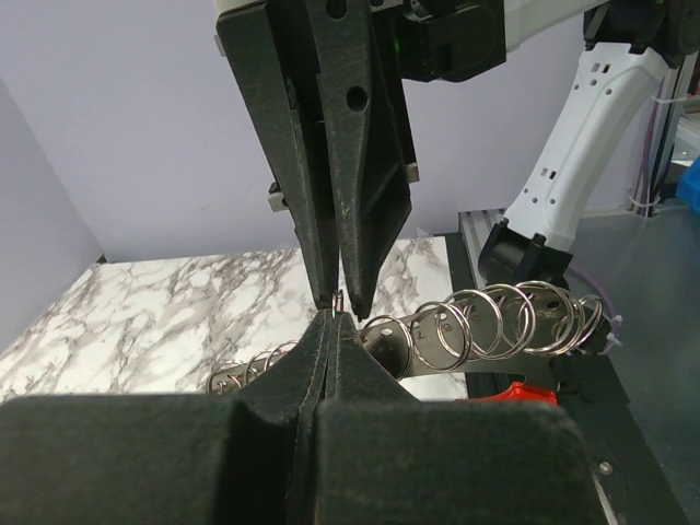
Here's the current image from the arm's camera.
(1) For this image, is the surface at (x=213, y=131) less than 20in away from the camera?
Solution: no
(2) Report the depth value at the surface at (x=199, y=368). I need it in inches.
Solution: Estimated at 22.9in.
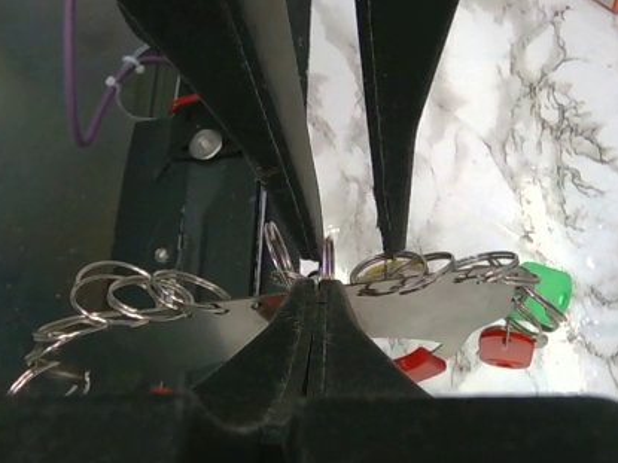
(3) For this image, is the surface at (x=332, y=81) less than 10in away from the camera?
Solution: no
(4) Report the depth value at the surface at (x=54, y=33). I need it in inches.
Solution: Estimated at 24.9in.
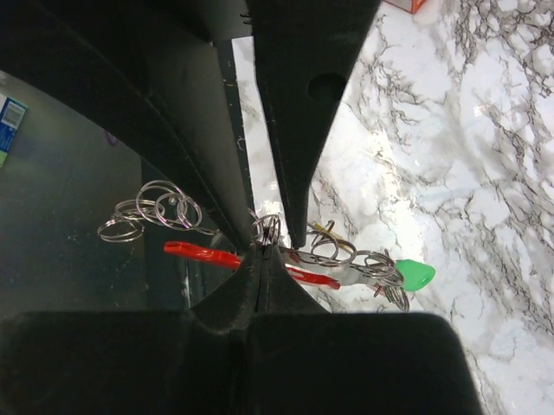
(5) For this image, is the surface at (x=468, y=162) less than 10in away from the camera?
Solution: no
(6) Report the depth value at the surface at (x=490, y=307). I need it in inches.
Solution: Estimated at 13.1in.
